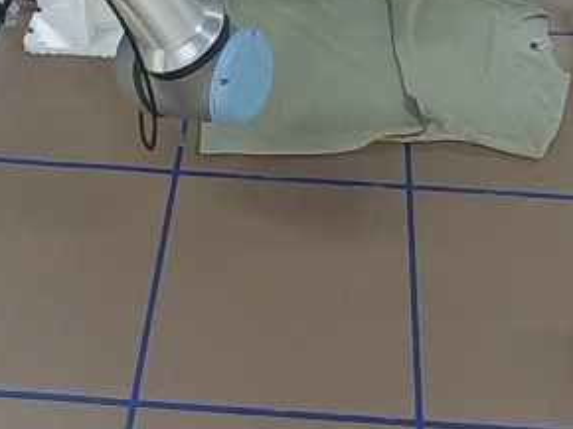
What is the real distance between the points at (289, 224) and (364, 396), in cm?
30.6
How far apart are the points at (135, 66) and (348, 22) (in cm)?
67.1
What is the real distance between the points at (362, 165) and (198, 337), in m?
0.417
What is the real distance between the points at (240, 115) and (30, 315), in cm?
48.5
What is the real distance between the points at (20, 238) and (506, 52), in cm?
96.1
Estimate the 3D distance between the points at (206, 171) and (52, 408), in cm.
45.9
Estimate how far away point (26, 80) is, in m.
1.376
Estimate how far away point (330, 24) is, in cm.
146.2
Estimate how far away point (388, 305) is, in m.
1.115
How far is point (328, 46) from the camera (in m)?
1.430
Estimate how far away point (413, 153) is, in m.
1.277
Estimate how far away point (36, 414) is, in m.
1.012
